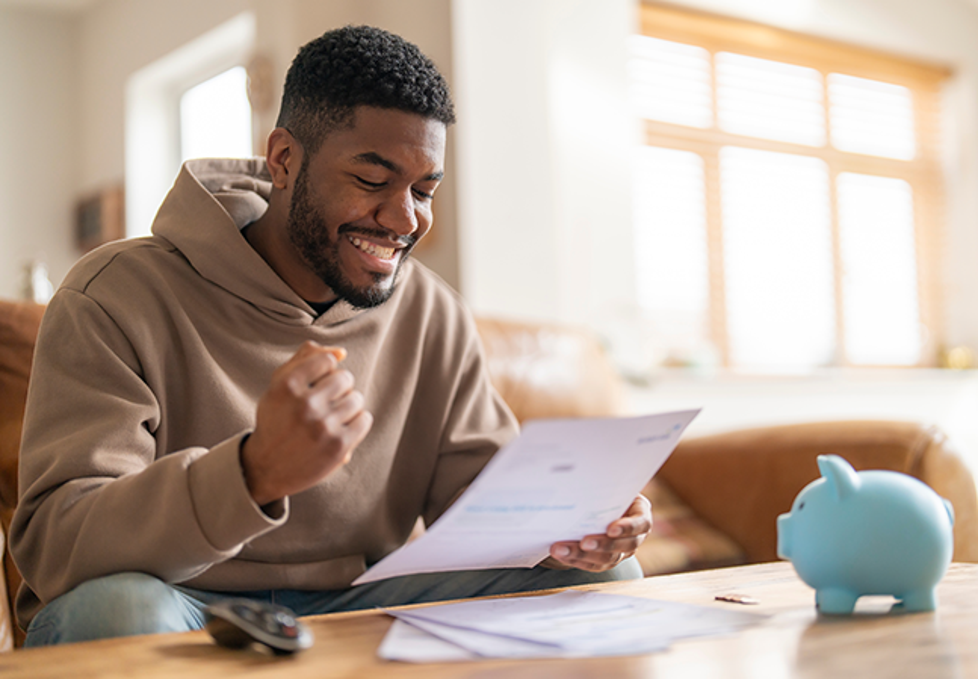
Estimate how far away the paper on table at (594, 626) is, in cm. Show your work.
Edge pixels: (391, 629), (763, 619)
Real size ≈ 27.1 cm
Size in pixels = √((763 - 391)² + (629 - 619)²) = 372 px
Focal length ≈ 940 px
Depth = focal length · real size / size in pixels = 940 · 27.1 / 372 = 68.5 cm
